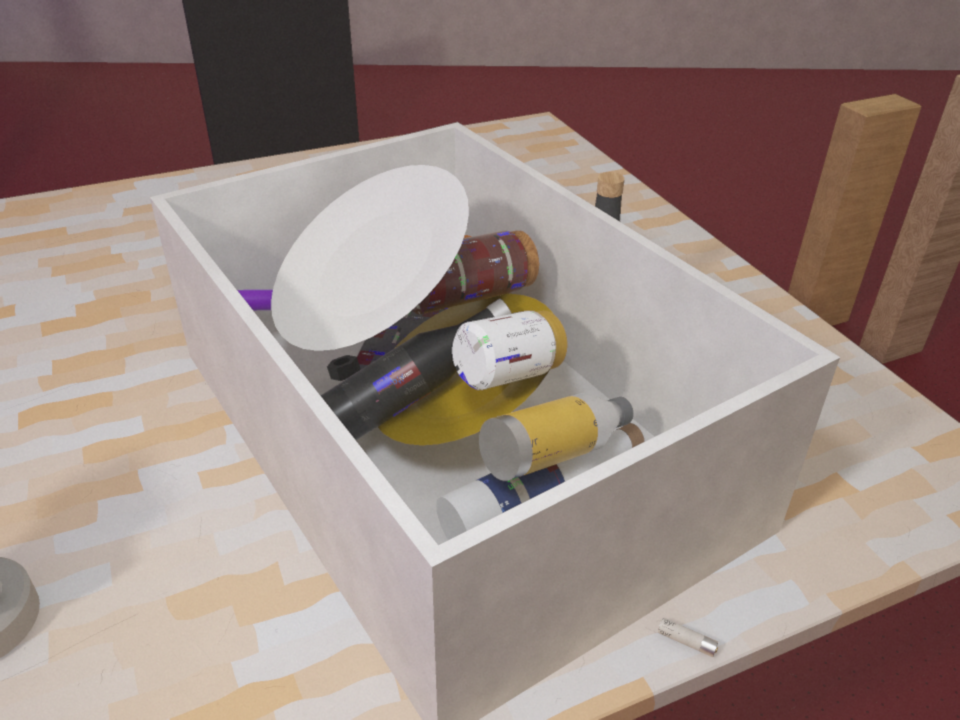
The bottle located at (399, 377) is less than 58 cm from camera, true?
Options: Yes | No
No
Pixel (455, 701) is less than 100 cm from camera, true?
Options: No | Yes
Yes
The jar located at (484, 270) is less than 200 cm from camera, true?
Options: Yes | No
Yes
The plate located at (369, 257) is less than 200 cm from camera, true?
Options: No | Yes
Yes
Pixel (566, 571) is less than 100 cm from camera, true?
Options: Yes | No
Yes
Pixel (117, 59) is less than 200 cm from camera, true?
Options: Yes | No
No
